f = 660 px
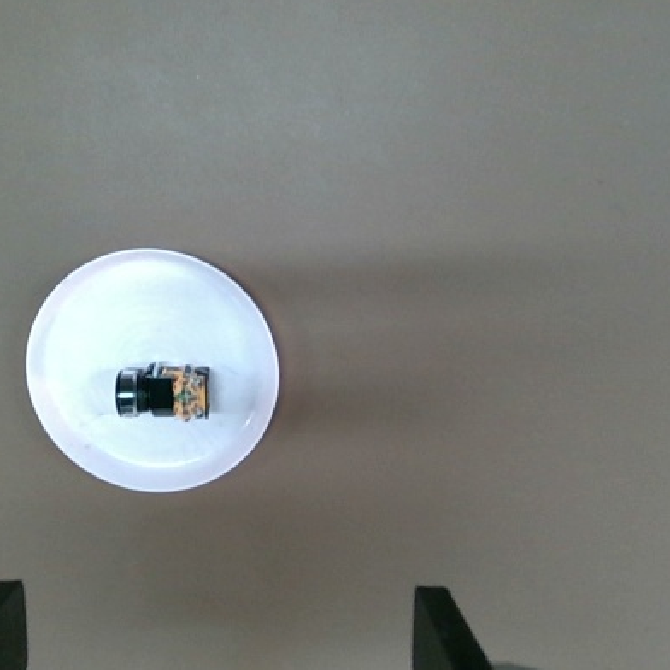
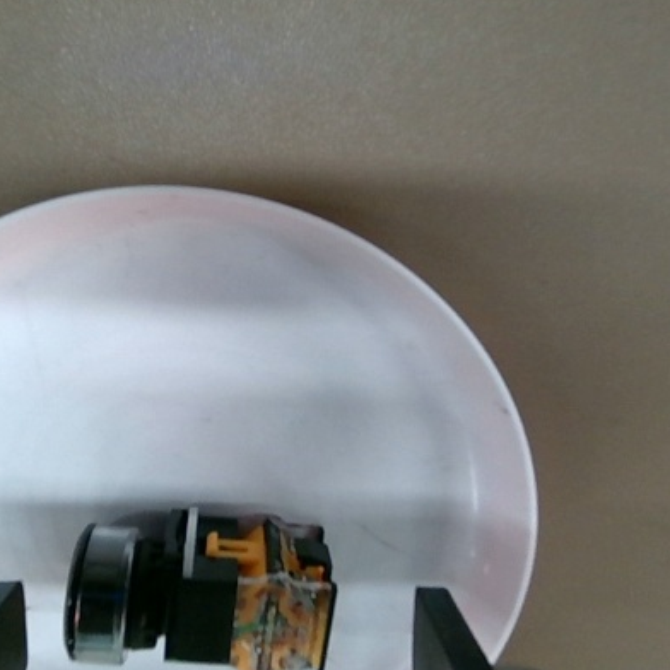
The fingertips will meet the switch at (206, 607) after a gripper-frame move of 5 mm to the left, 1 mm down and 0 mm back.
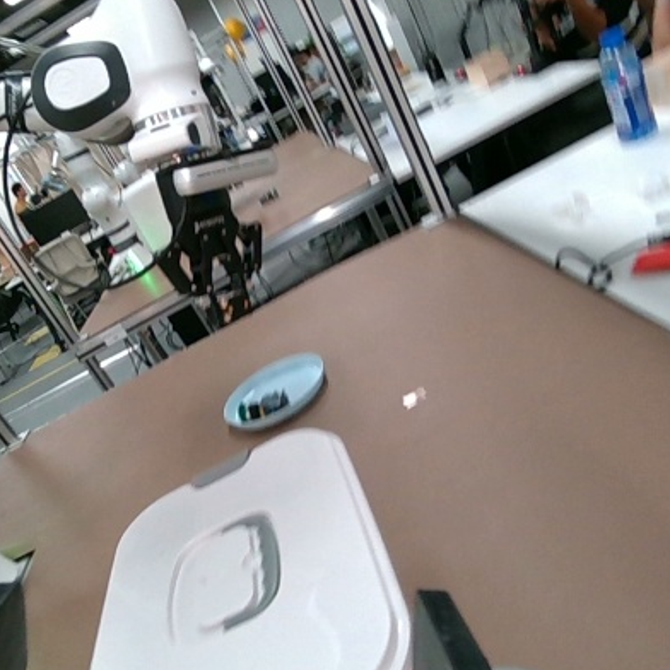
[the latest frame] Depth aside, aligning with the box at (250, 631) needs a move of 0 mm to the right and 151 mm down.
